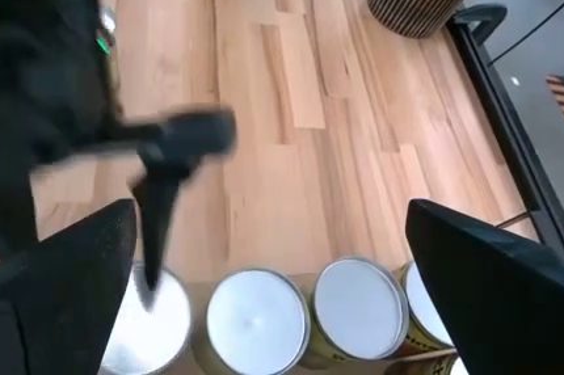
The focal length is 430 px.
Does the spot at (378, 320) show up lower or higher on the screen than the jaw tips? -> The spot at (378, 320) is lower in the photo.
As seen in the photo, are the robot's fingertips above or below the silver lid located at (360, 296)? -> The robot's fingertips appear above the silver lid located at (360, 296) in the photo.
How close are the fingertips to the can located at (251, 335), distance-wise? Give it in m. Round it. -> The gap is 0.19 metres.
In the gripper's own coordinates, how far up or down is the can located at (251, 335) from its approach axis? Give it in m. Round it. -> For the arm to point straight at the can located at (251, 335), its up/down shift in the tool frame is 0.15 metres down.
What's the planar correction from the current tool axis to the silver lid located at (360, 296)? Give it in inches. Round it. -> Move 3 inches to the right and 6 inches down.
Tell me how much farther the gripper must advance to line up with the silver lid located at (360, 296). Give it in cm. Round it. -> 14 centimetres in the pointing direction.
